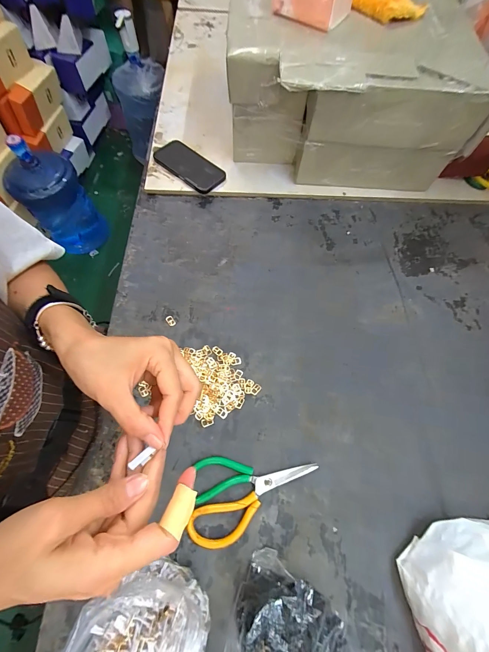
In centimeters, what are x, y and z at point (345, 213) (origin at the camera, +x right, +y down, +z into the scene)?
(22.5, -25.0, 60.1)

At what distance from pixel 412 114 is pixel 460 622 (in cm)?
71.3

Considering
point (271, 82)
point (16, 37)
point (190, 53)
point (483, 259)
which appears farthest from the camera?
point (16, 37)

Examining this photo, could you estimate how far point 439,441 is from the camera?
0.437 meters

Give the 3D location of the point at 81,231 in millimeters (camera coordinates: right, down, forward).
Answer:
(-806, -468, 1335)

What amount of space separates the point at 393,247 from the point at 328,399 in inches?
13.97

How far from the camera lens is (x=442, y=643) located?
12.29 inches

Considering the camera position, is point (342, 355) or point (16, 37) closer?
point (342, 355)

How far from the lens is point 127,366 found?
214mm

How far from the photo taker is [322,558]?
36.6 cm

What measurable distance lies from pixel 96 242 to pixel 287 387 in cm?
134.1

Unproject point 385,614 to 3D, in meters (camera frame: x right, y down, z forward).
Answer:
(0.182, 0.371, 0.347)

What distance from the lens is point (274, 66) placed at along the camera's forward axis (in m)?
0.464

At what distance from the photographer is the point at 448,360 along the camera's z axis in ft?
1.582

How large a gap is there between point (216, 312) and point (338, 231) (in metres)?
0.319

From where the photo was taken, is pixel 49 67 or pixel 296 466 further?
pixel 49 67

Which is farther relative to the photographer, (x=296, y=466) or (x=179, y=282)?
(x=179, y=282)

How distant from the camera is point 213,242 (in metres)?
0.560

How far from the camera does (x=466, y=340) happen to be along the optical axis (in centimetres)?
49.8

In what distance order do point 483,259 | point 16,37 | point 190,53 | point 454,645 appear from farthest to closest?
point 16,37 > point 190,53 > point 483,259 > point 454,645

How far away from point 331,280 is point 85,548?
50.3 cm

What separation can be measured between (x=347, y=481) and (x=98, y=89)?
226.1cm

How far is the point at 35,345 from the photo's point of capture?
29.3 centimetres
